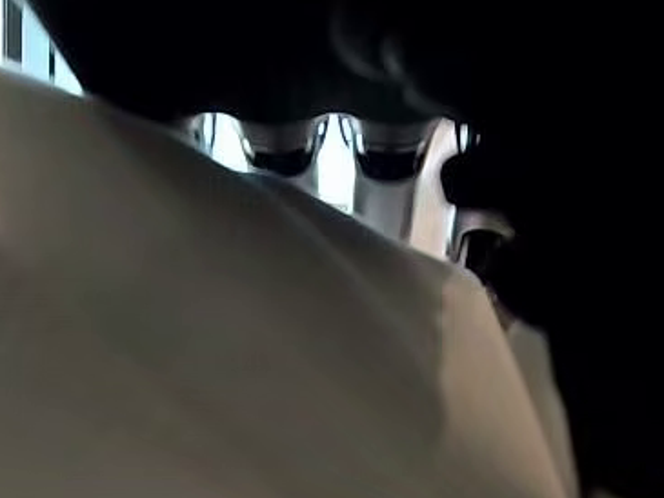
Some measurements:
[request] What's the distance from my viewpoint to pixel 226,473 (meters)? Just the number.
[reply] 0.076
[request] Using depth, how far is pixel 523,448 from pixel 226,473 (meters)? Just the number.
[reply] 0.057
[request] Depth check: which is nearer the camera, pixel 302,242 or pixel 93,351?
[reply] pixel 93,351
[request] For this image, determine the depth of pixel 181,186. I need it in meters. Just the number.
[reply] 0.106
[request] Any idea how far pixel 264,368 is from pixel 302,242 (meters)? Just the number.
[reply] 0.028
